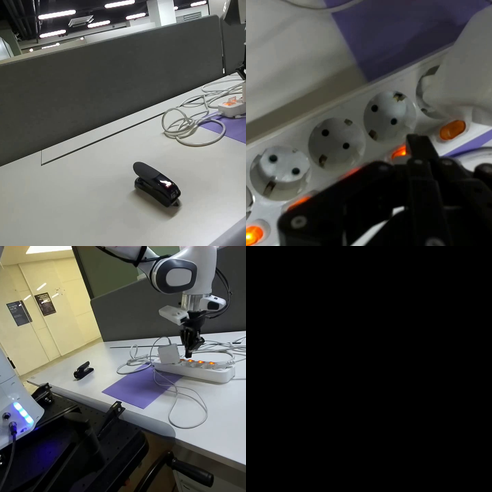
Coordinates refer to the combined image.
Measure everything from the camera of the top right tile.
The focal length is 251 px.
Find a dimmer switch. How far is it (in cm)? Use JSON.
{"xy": [453, 130], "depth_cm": 19.1}
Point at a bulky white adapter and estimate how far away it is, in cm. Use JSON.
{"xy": [488, 68], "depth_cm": 11.8}
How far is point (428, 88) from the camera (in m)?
0.17
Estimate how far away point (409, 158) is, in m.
0.13
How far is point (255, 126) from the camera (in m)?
0.20
